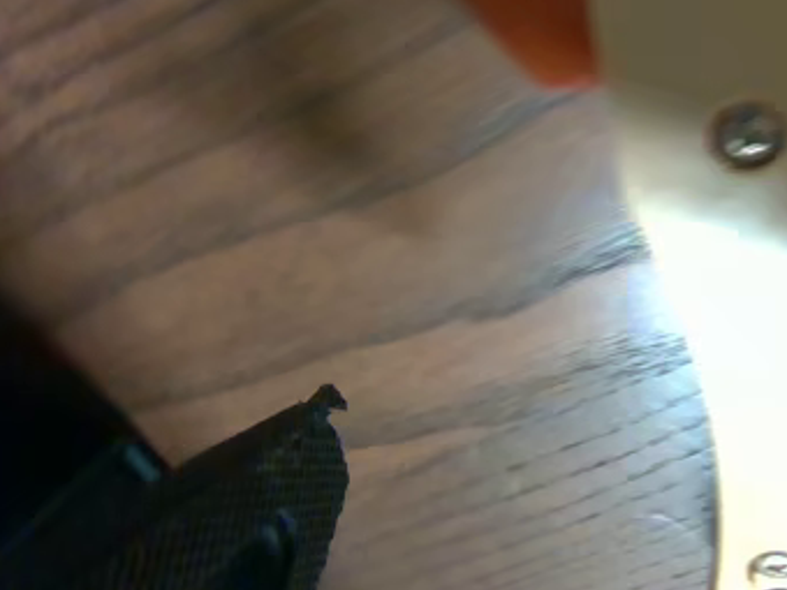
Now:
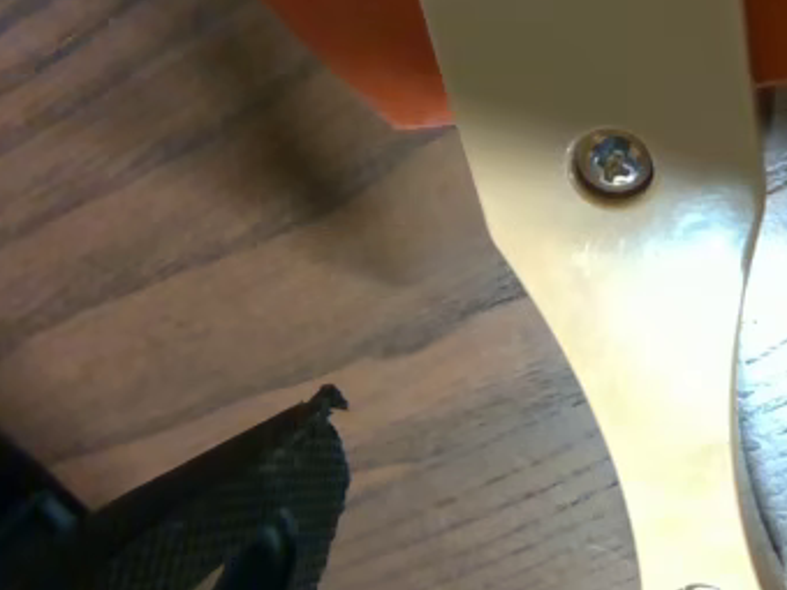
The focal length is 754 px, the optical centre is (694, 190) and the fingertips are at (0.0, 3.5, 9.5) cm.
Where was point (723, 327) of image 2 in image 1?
out of view
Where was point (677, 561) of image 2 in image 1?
[758, 526]
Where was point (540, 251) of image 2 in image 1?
[670, 216]
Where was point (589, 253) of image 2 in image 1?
[715, 220]
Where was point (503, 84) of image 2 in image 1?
[656, 51]
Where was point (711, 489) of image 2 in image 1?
out of view
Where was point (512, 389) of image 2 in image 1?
[600, 356]
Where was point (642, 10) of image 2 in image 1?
out of view
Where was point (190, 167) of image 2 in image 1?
[309, 125]
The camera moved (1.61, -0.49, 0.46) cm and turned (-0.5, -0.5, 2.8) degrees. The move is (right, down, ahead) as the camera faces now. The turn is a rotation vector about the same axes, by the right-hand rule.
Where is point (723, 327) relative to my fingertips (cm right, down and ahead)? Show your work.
Same point in image 1: out of view, so can't triangulate
Estimated depth ≈ 9.3 cm
Right of the camera = (x - centre x) × depth / focal length = (723 - 694) × 9.3 / 754 = 0.4 cm
Down from the camera = (y - centre y) × depth / focal length = (327 - 190) × 9.3 / 754 = 1.7 cm
Offset = (right, down, depth) - fingertips = (0.4, 1.7, 9.3) - (0.0, 3.5, 9.5) = (0.4, -1.8, -0.2) cm
Between the fingers? maybe
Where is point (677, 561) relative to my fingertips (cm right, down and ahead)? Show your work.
Same point in image 1: (758, 526)
Lens distortion: small
Corrected for the turn = (758, 526) rotated by (0.5, 0.5, -2.8) degrees = (781, 515)
Disparity in x = 781 - 677 = 104 px
Pixels from centre = 781 - 694 = 87 px
Depth = (focal length × move right - pixels from centre × move ahead) / disparity = (754 × 1.61 - 87 × 0.46) / 104 = (1213.94 - 40.02) / 104 = 1173.92 / 104 = 11.3 cm
Right of the camera = (x - centre x) × depth / focal length = (677 - 694) × 11.3 / 754 = -0.3 cm
Down from the camera = (y - centre y) × depth / focal length = (561 - 190) × 11.3 / 754 = 5.6 cm
Offset = (right, down, depth) - fingertips = (-0.3, 5.6, 11.3) - (0.0, 3.5, 9.5) = (-0.3, 2.1, 1.8) cm
Between the fingers? no
